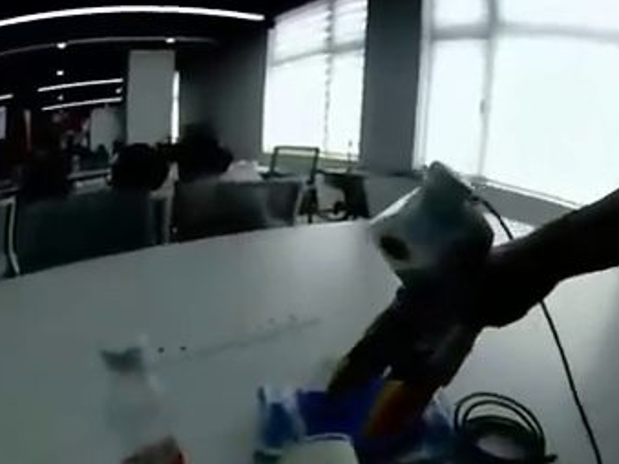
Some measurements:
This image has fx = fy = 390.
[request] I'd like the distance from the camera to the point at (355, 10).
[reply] approximately 3.36 meters
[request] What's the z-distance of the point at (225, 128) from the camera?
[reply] approximately 5.37 meters
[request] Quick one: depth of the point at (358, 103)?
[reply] approximately 3.53 meters
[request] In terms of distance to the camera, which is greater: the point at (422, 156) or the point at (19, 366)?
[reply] the point at (422, 156)
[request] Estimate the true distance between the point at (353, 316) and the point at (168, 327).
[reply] approximately 0.30 meters
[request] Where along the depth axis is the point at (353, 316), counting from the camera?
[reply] approximately 0.60 meters
